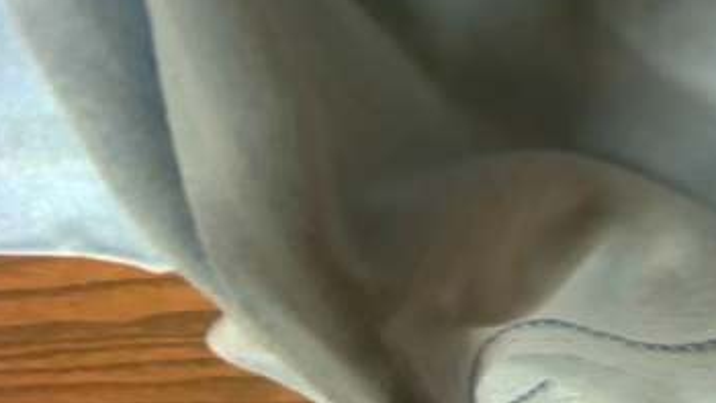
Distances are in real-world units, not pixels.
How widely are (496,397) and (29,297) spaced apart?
0.126 m

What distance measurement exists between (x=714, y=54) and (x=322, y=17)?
0.238ft

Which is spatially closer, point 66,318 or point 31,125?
point 31,125

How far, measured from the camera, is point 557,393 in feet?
0.533

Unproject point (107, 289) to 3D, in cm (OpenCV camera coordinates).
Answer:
(-6.4, 2.3, 18.0)

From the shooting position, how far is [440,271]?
0.142 meters

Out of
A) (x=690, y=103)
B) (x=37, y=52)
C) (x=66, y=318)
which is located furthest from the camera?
(x=66, y=318)

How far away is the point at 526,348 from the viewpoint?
0.153 m

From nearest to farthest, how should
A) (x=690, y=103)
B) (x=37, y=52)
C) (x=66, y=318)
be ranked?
(x=690, y=103) < (x=37, y=52) < (x=66, y=318)

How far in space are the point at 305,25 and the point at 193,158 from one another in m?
0.040

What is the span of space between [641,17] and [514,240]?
0.164ft

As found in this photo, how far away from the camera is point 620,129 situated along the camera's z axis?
0.125m

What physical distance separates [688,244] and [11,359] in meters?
0.187

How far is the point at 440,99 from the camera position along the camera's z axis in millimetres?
131

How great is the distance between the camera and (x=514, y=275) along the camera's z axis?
139 millimetres

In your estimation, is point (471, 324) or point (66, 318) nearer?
point (471, 324)

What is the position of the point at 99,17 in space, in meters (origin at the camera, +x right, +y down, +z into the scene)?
(-0.049, -0.035, 0.136)

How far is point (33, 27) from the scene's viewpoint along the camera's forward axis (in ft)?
0.459

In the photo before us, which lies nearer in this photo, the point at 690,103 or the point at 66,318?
the point at 690,103

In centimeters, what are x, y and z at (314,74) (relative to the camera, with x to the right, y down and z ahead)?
(-0.8, -2.5, 13.2)

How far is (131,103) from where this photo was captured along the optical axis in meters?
0.145

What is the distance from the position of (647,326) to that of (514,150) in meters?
0.052

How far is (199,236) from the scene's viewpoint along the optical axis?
6.19 inches
